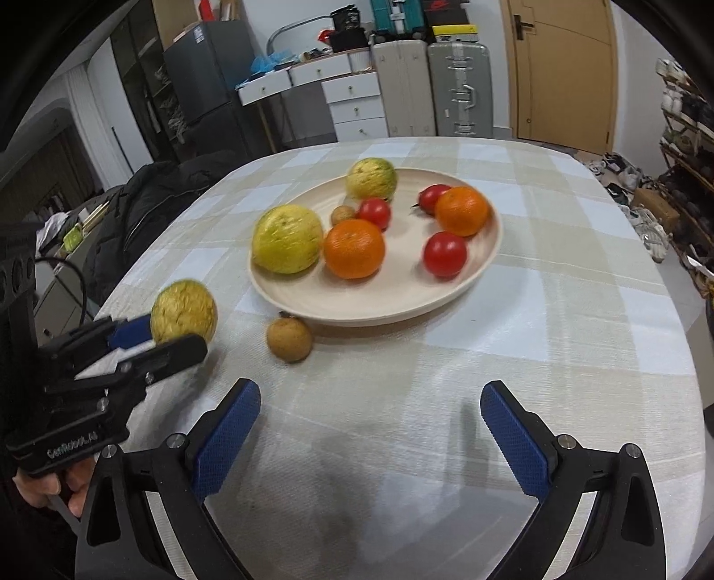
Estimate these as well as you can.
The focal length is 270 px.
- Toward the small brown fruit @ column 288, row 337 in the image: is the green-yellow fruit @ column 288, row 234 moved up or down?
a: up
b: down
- b
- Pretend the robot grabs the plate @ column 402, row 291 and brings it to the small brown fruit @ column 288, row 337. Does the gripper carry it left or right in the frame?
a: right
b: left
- b
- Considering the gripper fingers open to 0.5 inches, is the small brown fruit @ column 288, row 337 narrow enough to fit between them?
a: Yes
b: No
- b
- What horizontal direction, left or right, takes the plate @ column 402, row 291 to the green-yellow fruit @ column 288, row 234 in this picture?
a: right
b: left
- b
